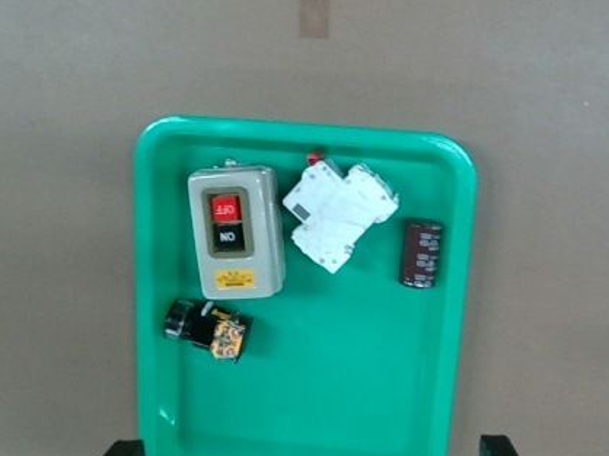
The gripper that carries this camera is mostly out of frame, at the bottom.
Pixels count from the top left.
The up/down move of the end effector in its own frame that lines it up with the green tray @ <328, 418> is 12.9 cm down.
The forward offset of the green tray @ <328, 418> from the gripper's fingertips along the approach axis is 32.3 cm.
